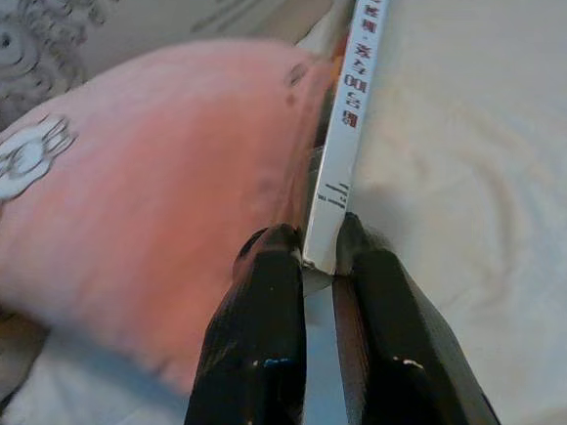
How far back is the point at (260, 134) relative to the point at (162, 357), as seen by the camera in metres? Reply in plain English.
Behind the point at (162, 357), at a greater camera distance, sits the point at (260, 134), by 0.083 m.
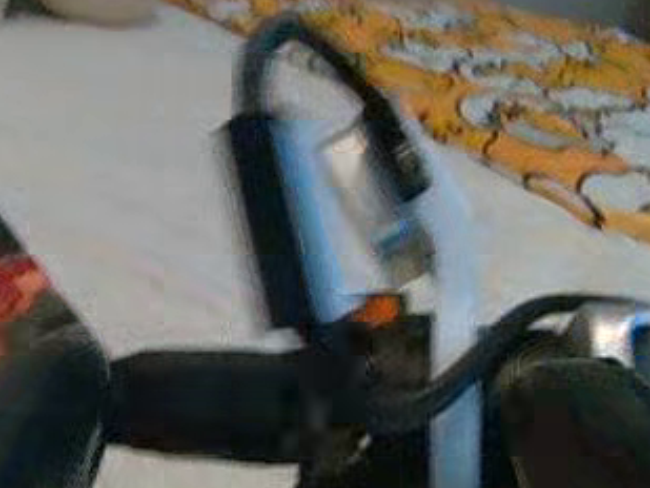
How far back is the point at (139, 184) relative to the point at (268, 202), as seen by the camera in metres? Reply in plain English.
Behind the point at (268, 202), at a greater camera distance, sits the point at (139, 184), by 0.595 m.
